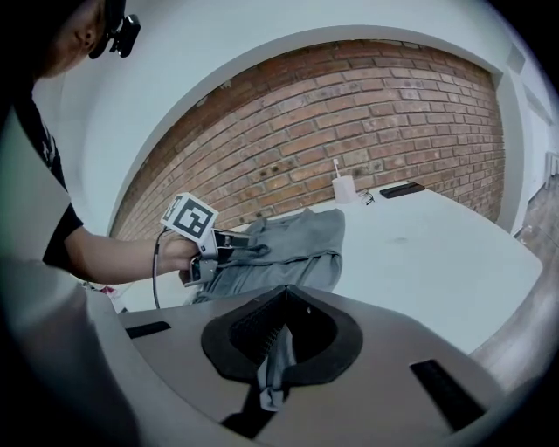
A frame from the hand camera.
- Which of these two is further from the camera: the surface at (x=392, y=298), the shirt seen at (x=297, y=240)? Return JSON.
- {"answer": "shirt seen at (x=297, y=240)"}
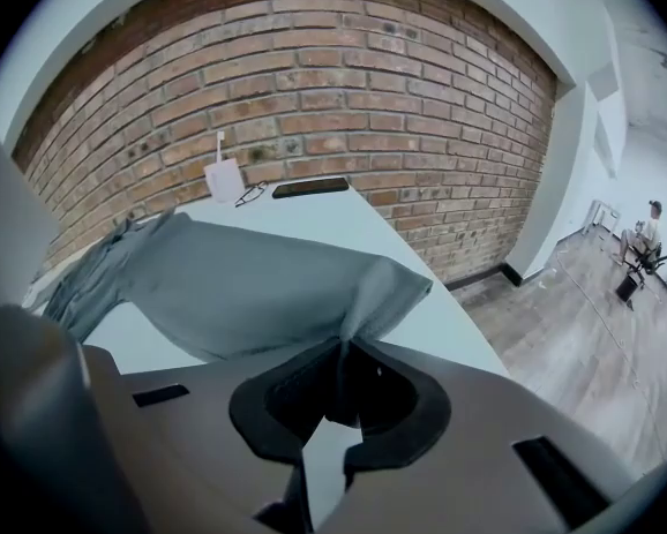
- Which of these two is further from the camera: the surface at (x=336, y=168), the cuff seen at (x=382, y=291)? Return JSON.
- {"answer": "surface at (x=336, y=168)"}
